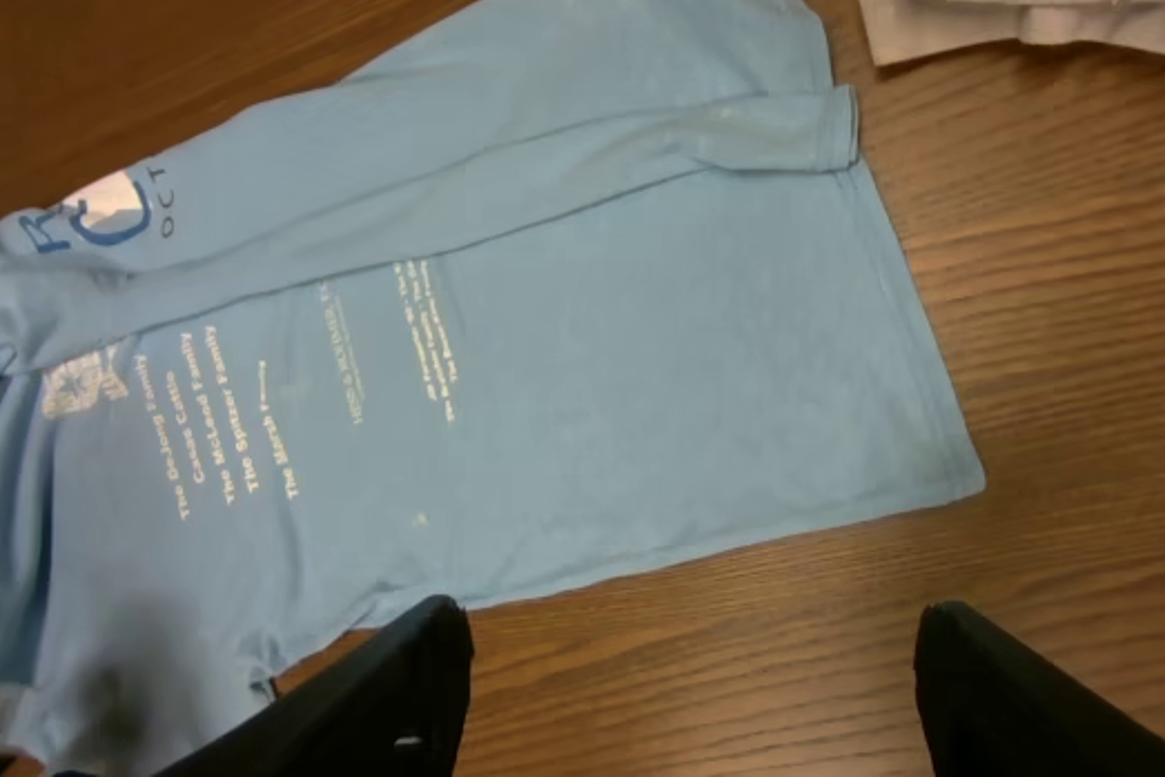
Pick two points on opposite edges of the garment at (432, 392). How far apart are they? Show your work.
True size ~ 32.1 cm
Edge pixels: (343, 81), (493, 603)
Apparent size = sqrt((493 - 343)**2 + (603 - 81)**2) = 543 px
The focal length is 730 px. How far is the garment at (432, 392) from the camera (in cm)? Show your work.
Distance from the camera = focal length * true size / apparent size = 730 * 32.1 / 543 = 43.2 cm
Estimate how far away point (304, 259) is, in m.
0.44
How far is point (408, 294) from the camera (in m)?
0.42
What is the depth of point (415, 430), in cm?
41.7
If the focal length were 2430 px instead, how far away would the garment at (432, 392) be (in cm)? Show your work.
Distance from the camera = focal length * true size / apparent size = 2430 * 32.1 / 543 = 143.7 cm
